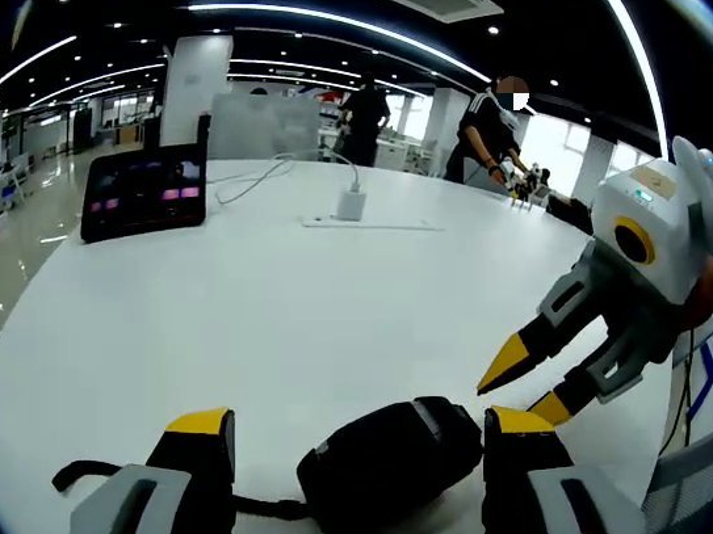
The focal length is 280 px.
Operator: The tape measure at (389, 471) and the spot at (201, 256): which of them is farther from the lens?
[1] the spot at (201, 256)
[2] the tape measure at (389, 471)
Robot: [1]
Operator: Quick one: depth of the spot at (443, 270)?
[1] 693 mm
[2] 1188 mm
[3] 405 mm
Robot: [3]
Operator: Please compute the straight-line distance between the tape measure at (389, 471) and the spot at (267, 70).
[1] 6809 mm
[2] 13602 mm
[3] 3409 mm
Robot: [1]
